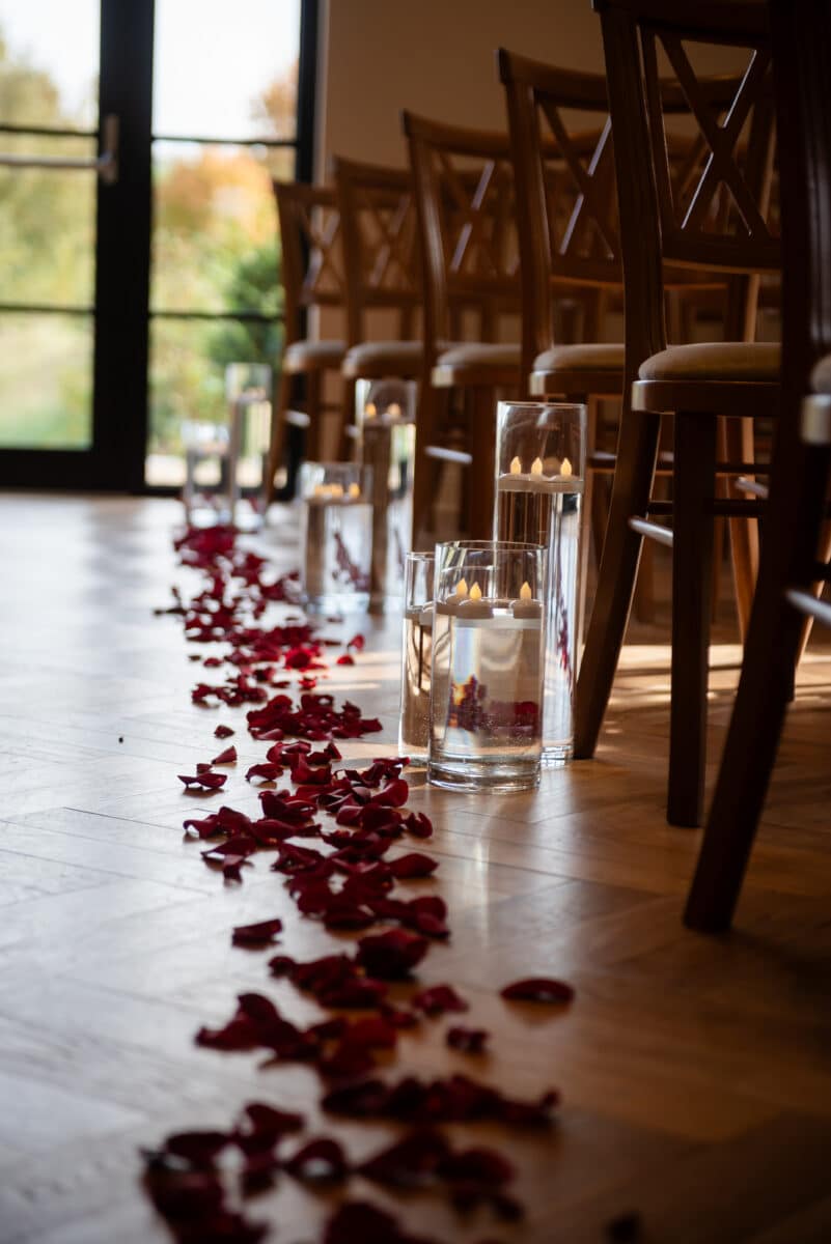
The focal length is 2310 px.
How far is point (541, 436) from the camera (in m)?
2.586
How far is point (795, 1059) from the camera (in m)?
1.860
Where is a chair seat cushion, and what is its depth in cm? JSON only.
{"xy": [714, 362], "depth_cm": 236.0}
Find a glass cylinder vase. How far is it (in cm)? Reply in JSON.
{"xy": [554, 527], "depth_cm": 259.5}
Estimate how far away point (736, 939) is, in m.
2.072
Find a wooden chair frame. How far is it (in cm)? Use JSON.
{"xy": [462, 287], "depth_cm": 424.8}
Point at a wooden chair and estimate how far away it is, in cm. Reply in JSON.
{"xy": [681, 367], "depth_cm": 237.8}
